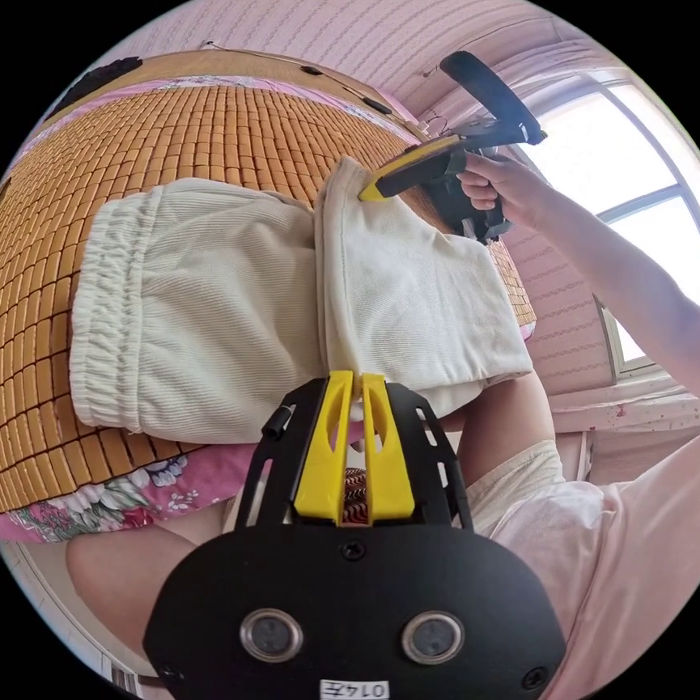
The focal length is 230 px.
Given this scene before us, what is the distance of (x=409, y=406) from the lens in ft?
0.310

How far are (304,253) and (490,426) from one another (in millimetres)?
380

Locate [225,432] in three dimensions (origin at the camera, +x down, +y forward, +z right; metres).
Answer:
(0.056, 0.140, -0.088)

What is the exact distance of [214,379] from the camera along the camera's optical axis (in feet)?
0.457

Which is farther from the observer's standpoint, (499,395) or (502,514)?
(499,395)

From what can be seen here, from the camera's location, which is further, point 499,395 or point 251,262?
point 499,395

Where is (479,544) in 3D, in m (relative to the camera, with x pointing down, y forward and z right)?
(0.049, 0.039, 0.033)

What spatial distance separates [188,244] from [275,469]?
172 mm

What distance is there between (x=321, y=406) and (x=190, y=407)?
9.6cm

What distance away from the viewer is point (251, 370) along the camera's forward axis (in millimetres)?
159

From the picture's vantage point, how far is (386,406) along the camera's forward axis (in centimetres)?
9.5

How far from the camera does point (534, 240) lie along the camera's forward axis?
109.6 cm

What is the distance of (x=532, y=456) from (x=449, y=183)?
2.067 feet

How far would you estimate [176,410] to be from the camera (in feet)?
0.382

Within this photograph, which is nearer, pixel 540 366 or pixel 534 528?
pixel 534 528

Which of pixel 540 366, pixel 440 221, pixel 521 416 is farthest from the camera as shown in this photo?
pixel 540 366

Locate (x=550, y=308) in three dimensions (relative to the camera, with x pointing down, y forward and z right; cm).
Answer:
(-30.0, 111.2, 128.2)

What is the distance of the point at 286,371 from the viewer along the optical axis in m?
0.171

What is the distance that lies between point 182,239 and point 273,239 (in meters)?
0.076

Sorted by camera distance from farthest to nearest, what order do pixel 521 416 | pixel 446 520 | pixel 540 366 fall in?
pixel 540 366, pixel 521 416, pixel 446 520

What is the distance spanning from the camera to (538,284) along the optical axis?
1.144 metres

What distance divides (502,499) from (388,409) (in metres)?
0.283

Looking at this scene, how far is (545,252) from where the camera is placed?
3.489 ft
